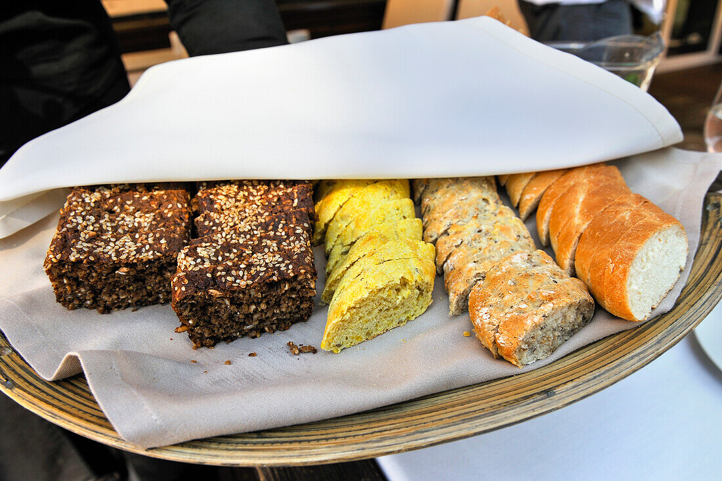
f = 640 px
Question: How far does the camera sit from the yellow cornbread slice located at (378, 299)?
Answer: Looks like 37.6 cm.

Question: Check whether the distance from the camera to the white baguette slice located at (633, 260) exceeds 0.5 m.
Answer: nope

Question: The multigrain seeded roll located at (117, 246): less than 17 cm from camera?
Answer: nope

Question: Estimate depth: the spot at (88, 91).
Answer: Depth: 55.9 cm.

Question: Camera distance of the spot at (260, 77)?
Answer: Close to 46.1 cm.

